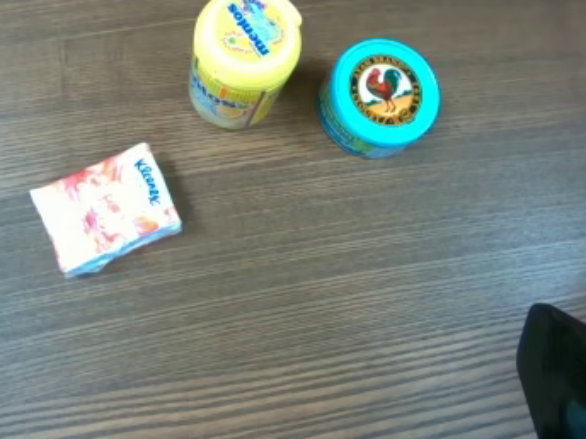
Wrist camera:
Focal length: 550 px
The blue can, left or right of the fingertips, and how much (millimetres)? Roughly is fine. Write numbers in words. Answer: eighty-eight millimetres to the right
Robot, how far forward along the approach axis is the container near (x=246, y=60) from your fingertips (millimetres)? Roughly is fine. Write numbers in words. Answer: two hundred millimetres
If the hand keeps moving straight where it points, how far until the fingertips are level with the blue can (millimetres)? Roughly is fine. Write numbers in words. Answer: two hundred sixty-three millimetres
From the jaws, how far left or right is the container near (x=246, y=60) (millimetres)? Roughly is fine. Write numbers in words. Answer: one millimetre to the right
